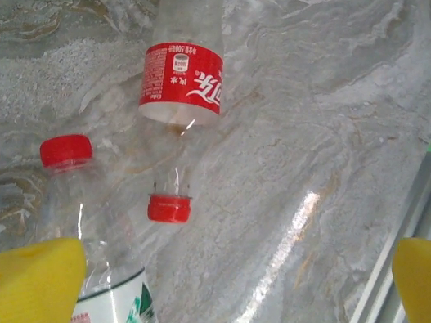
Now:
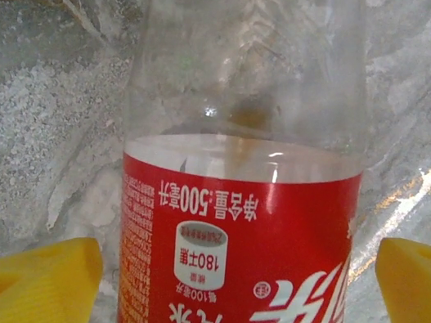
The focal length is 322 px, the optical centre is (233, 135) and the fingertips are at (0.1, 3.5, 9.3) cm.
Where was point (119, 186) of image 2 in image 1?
[121, 93]
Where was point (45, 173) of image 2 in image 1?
[82, 85]
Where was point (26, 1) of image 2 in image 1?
[85, 13]
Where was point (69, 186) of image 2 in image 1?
[94, 92]
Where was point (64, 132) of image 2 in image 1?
[95, 68]
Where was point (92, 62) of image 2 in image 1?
[114, 40]
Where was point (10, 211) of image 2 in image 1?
[58, 103]
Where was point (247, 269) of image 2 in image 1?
[193, 66]
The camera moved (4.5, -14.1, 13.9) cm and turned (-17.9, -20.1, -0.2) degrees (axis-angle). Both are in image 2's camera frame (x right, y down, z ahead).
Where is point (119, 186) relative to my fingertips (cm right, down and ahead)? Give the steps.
In image 1: (121, 93)
Lens distortion: small
Corrected for the turn = (121, 93) rotated by (17.9, 20.1, 0.2) degrees = (235, -13)
Shift in y = -13 - 186 = -199 px
Pixels from centre = -13 - 135 = -148 px
Depth = (focal length * move down - pixels from centre * move ahead) / shift = (322 * (-14.1) - (-148) * 13.9) / (-199) = (-4540.2 - (-2057.2)) / (-199) = -2483 / (-199) = 12.5 cm
Right of the camera = (x - centre x) * depth / focal length = (119 - 233) * 12.5 / 322 = -4.4 cm
Down from the camera = (y - centre y) * depth / focal length = (186 - 135) * 12.5 / 322 = 2.0 cm
Offset = (right, down, depth) - fingertips = (-4.4, 2.0, 12.5) - (0.1, 3.5, 9.3) = (-4.5, -1.5, 3.2) cm
Between the fingers? no
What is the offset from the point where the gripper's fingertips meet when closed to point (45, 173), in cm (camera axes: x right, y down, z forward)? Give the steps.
In image 1: (82, 85)
Lens distortion: small
Corrected for the turn = (82, 85) rotated by (17.9, 20.1, 0.2) degrees = (198, -18)
Shift in y = -18 - 173 = -191 px
Pixels from centre = -18 - 135 = -153 px
Depth = (focal length * move down - pixels from centre * move ahead) / shift = (322 * (-14.1) - (-153) * 13.9) / (-191) = (-4540.2 - (-2126.7)) / (-191) = -2413.5 / (-191) = 12.6 cm
Right of the camera = (x - centre x) * depth / focal length = (45 - 233) * 12.6 / 322 = -7.4 cm
Down from the camera = (y - centre y) * depth / focal length = (173 - 135) * 12.6 / 322 = 1.5 cm
Offset = (right, down, depth) - fingertips = (-7.4, 1.5, 12.6) - (0.1, 3.5, 9.3) = (-7.5, -2.0, 3.3) cm
Between the fingers? no
